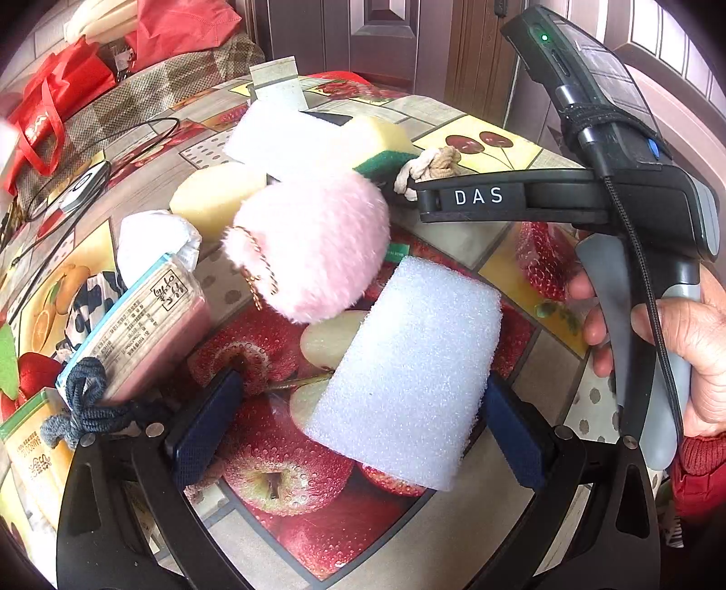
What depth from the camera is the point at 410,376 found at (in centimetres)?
9.4

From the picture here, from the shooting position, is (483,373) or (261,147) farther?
(261,147)

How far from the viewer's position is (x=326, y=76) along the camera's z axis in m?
0.594

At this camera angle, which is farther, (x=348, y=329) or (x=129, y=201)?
(x=129, y=201)

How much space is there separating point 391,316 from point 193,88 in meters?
0.721

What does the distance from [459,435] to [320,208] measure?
96 mm

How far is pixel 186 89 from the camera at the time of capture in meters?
0.423

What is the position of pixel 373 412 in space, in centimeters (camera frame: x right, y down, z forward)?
(0.5, 3.8, 8.7)

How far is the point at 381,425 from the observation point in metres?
0.085

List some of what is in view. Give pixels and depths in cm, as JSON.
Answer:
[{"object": "white foam block", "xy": [408, 368], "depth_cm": 9.5}, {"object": "pink plush", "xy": [313, 245], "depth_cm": 10.0}]

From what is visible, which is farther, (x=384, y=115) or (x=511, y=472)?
(x=384, y=115)

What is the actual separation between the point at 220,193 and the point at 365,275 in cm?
11.3

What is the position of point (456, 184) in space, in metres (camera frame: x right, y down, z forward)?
(0.043, -0.050, 0.111)

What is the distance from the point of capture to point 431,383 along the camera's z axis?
0.092 m

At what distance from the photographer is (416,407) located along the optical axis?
8.7 centimetres

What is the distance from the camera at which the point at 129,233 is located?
0.342 ft

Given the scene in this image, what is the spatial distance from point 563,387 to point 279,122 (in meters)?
0.234

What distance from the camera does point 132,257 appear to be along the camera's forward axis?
10.0 cm
